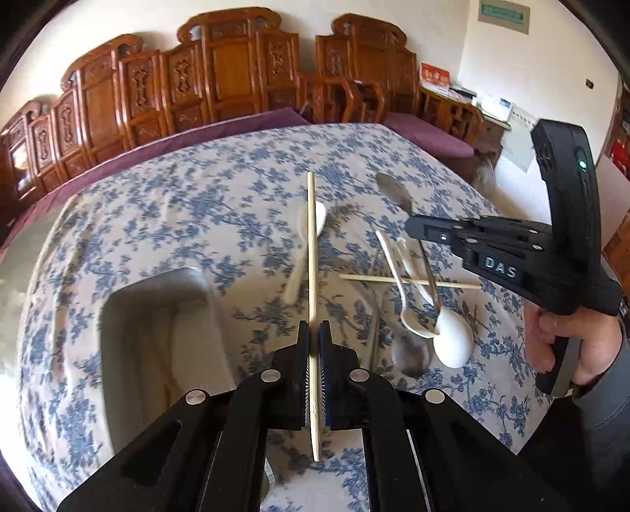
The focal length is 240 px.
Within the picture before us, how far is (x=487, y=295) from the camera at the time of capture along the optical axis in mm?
268

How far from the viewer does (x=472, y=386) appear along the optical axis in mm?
193

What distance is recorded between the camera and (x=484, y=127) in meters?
0.886

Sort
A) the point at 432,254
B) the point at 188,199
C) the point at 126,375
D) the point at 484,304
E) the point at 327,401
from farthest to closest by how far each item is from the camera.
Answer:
the point at 188,199, the point at 432,254, the point at 484,304, the point at 126,375, the point at 327,401

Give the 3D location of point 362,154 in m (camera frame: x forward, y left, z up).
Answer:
(0.495, -0.108, 0.256)

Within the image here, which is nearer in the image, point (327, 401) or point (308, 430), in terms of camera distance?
point (327, 401)

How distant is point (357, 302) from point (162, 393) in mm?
224

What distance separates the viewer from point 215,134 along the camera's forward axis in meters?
0.844

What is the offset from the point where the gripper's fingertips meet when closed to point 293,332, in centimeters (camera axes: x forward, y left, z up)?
(10.1, 2.0, -2.9)

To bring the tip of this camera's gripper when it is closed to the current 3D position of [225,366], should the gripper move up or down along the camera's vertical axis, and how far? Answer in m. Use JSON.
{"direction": "down", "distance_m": 0.057}

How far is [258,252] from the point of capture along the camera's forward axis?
0.960 ft

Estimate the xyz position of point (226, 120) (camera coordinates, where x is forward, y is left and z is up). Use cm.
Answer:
(99.2, 43.9, 73.9)

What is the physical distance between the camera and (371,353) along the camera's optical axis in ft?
0.721

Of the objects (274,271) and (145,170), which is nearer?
(274,271)

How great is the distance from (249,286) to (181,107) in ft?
3.766

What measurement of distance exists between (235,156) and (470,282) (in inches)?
19.49

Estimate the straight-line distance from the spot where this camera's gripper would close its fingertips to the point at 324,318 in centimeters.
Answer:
11.2

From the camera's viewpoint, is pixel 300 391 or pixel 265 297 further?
pixel 265 297

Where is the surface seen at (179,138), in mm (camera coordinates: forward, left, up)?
(841, 600, 576)

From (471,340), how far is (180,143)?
3.630 ft

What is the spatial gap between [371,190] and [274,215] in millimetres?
176

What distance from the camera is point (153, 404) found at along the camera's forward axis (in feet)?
0.542

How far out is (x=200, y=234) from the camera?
0.308 m

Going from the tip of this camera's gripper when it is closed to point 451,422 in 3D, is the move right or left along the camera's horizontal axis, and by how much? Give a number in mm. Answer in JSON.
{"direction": "right", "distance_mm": 42}

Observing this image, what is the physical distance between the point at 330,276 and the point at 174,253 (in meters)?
0.208

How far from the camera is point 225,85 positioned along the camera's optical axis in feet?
2.863

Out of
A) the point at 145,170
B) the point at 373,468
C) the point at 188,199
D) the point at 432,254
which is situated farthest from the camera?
the point at 145,170
